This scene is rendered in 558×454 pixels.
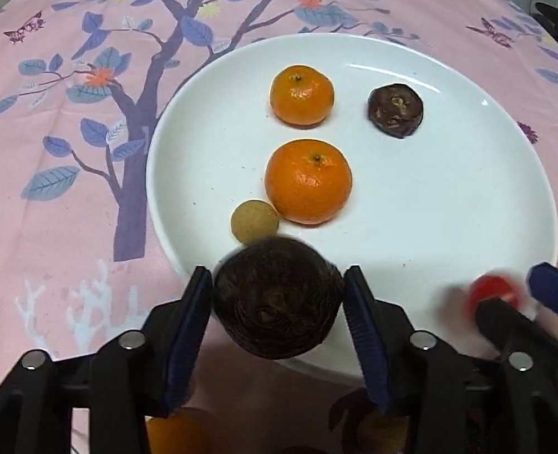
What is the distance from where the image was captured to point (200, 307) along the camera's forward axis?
104mm

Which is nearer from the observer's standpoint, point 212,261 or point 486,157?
point 212,261

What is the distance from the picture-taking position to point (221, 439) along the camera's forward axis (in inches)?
5.36

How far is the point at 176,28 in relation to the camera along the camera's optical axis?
11.36 inches

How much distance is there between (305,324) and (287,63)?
206 mm

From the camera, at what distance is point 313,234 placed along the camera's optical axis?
0.612 ft

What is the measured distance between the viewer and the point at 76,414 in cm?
13.3

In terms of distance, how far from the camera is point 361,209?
0.646 ft

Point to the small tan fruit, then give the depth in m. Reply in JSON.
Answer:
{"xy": [255, 221], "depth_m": 0.167}

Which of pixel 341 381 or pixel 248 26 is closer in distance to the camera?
pixel 341 381

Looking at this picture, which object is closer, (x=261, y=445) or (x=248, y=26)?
(x=261, y=445)

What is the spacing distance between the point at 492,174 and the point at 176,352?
9.15 inches

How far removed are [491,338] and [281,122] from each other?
18.3cm

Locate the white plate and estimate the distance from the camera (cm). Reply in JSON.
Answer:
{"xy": [476, 215], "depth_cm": 19.9}

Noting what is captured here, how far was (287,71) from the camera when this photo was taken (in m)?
0.21

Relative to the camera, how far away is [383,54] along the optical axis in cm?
24.8

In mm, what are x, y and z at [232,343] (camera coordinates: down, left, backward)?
(57, 22, -159)

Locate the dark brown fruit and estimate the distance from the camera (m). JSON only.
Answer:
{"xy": [279, 307], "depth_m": 0.105}

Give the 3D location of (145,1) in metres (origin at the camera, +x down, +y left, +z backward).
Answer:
(-0.248, 0.151, -0.300)
